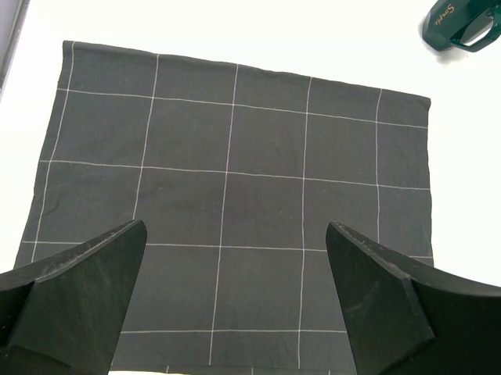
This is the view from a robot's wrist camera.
Is the gap between the fingertips and the placemat seen at (235, 157) smaller than 0.1 metres? (yes/no)
Answer: No
